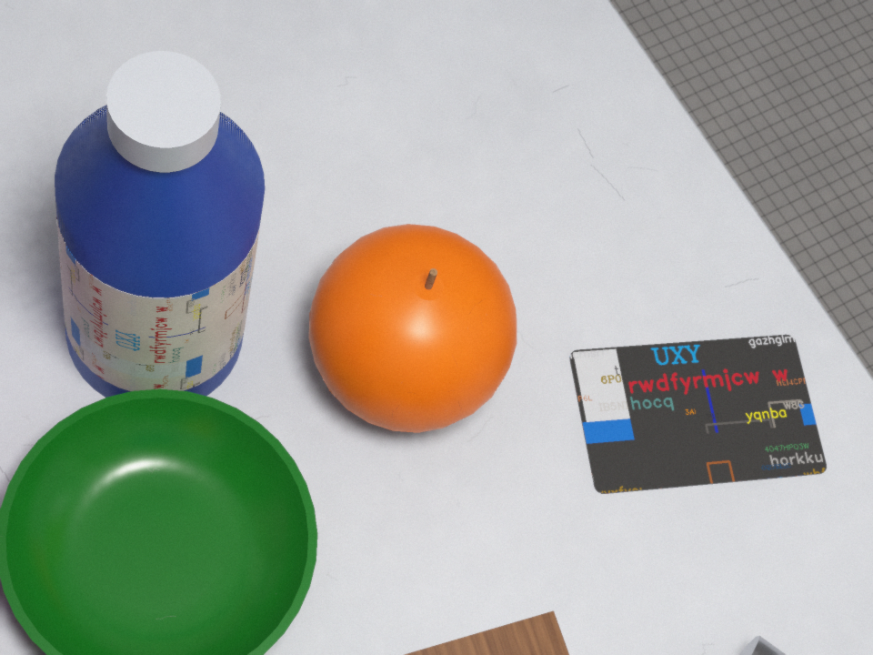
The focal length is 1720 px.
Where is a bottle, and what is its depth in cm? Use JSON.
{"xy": [157, 231], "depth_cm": 47.6}
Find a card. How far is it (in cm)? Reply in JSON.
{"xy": [696, 413], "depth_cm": 61.0}
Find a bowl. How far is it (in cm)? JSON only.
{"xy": [157, 530], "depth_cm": 55.7}
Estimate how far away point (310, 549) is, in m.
0.546
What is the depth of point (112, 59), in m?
0.632
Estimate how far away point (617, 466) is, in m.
0.596
